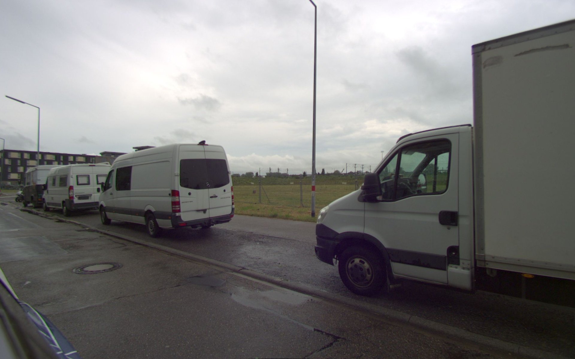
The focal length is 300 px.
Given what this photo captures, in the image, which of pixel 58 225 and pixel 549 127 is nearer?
pixel 549 127

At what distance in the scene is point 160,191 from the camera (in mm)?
8132

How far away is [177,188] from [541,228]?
23.3 ft

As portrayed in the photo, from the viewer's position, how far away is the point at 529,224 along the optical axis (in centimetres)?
278

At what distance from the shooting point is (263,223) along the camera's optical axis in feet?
35.7

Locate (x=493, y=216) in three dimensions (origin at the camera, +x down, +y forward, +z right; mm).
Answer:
(363, 2960, 2087)

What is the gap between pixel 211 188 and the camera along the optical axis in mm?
8365

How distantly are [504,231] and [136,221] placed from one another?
936 cm

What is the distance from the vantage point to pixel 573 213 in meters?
2.58

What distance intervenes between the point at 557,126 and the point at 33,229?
44.4 ft

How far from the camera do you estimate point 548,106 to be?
2.68 m

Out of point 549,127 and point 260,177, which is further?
point 260,177

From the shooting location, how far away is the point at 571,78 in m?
2.59

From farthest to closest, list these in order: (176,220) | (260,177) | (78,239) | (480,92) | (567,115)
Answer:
(260,177), (78,239), (176,220), (480,92), (567,115)

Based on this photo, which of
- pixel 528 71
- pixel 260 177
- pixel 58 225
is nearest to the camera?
pixel 528 71

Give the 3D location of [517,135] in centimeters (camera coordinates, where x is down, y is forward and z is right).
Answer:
(-40, 284, 223)

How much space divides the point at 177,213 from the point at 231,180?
1920 mm

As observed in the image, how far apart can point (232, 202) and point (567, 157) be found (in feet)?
24.6

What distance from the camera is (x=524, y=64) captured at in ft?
9.19

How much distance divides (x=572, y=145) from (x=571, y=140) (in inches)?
1.6

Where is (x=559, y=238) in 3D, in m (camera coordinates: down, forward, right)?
(0.52, 2.65, 2.45)

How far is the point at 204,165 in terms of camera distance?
8.36 meters
